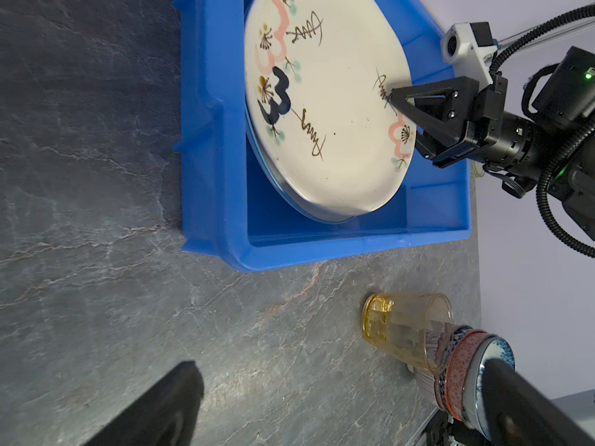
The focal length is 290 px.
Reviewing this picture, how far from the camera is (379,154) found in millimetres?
298

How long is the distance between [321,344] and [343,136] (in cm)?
20.9

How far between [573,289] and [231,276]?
76.5 cm

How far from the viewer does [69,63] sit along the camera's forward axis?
7.45 inches

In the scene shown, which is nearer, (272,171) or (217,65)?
(217,65)

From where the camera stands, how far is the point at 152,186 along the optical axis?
0.22 metres

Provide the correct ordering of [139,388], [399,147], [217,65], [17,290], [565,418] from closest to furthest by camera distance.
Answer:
[565,418], [217,65], [17,290], [139,388], [399,147]

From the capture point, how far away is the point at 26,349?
177mm

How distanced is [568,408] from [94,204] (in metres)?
0.60

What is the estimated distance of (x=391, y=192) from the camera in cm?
29.5

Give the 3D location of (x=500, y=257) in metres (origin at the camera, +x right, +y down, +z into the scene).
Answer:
(0.521, 0.083, 0.676)

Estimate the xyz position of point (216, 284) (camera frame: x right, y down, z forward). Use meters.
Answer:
(-0.063, 0.045, 0.243)

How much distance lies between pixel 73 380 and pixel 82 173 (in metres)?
0.11

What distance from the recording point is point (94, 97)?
19.6 cm

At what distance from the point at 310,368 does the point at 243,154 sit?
0.776ft

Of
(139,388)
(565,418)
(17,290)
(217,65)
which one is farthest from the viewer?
(139,388)

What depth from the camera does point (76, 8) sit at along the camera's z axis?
0.19m

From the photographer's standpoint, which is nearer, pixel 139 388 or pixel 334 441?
pixel 139 388

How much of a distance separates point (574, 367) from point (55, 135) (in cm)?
94.2

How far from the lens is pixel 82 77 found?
0.19 meters

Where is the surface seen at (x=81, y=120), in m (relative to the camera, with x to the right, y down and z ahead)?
(-0.129, -0.059, 0.192)

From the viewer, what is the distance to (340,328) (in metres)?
0.34
